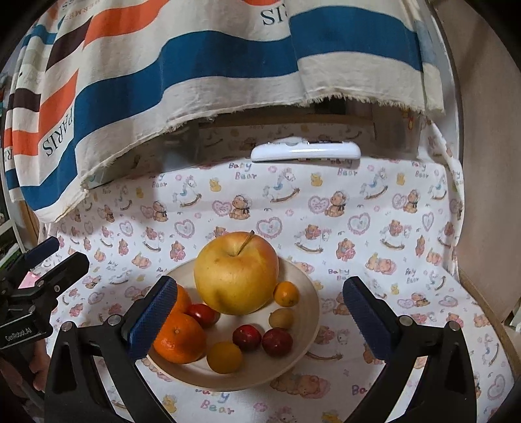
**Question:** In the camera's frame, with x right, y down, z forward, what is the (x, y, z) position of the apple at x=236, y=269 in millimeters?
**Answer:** (-21, 43, 167)

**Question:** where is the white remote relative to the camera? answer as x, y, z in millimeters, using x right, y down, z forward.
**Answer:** (39, -88, 231)

